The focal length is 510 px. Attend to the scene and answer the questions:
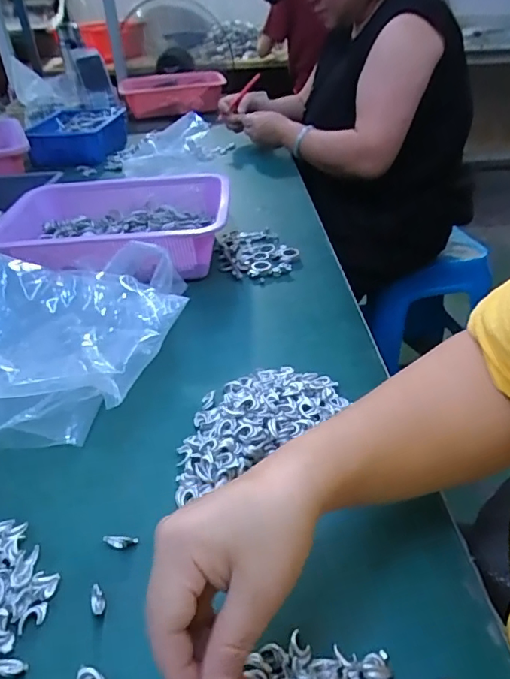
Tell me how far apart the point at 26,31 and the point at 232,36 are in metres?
1.062

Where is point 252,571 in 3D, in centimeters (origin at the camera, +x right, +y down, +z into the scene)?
(-0.1, 10.8, 23.8)

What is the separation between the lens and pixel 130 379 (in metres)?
0.438

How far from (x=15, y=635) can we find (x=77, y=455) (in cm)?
14.7

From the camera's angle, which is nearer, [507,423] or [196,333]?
[507,423]

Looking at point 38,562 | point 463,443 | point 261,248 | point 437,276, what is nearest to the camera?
point 463,443

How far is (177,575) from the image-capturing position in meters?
0.233

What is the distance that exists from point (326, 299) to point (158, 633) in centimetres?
43.9

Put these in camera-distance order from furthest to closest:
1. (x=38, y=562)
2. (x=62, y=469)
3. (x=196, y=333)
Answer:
(x=196, y=333), (x=62, y=469), (x=38, y=562)

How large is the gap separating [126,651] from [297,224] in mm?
617

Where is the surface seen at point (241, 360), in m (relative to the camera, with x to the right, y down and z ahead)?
(-0.014, 0.022, 0.531)

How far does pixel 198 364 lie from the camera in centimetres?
52.5

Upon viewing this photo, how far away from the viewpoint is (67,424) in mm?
449

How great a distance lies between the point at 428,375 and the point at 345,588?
14.7 centimetres

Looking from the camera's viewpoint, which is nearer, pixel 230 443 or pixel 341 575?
pixel 341 575

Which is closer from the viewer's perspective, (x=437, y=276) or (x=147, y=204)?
(x=147, y=204)

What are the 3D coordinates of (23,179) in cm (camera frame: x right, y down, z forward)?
(-39.2, -27.1, 86.7)

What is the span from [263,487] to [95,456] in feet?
0.714

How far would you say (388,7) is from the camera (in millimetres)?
845

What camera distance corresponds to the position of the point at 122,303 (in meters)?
0.537

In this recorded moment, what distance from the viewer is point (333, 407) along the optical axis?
44.7 cm

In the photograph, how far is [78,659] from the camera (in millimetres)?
297

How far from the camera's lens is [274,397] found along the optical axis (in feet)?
1.408
